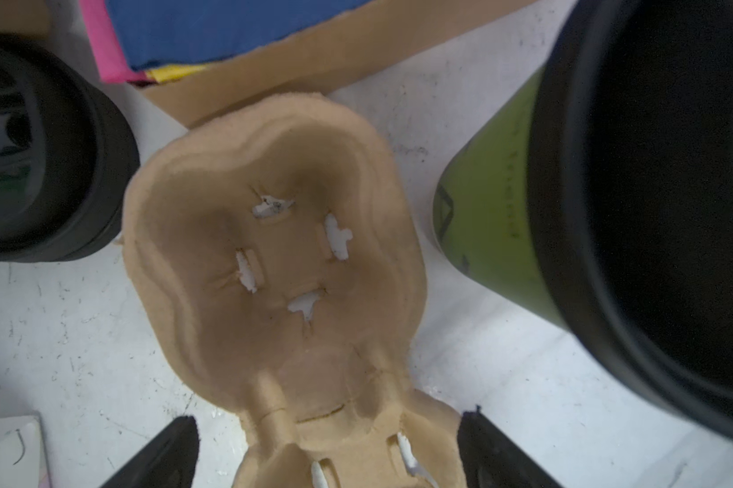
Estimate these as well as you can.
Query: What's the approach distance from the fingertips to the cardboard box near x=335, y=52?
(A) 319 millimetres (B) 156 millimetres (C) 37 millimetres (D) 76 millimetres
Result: D
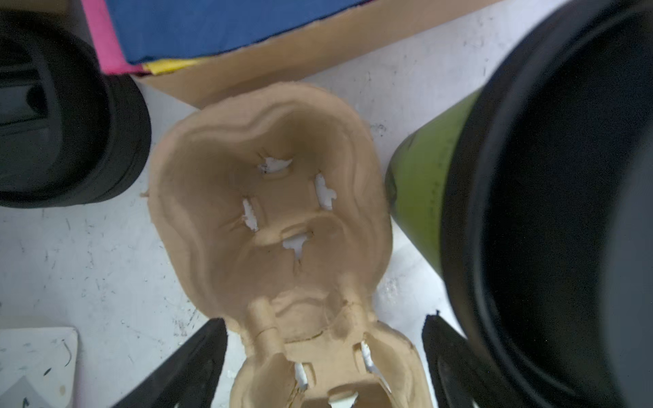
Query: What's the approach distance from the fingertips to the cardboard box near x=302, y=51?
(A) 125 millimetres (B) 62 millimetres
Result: B
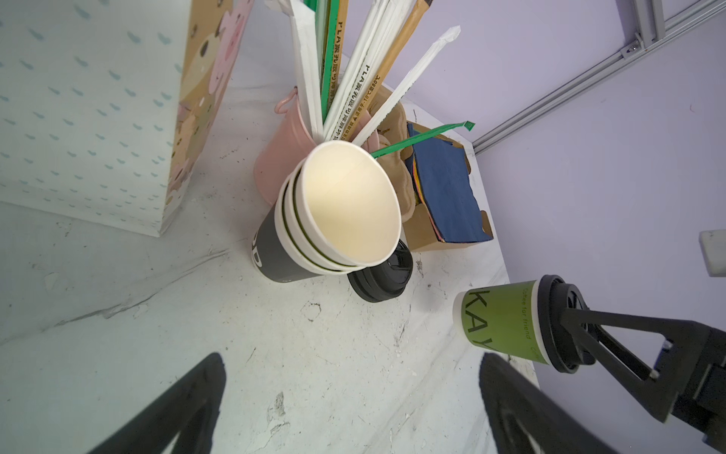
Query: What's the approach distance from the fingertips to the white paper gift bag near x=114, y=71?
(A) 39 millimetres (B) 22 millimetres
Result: A
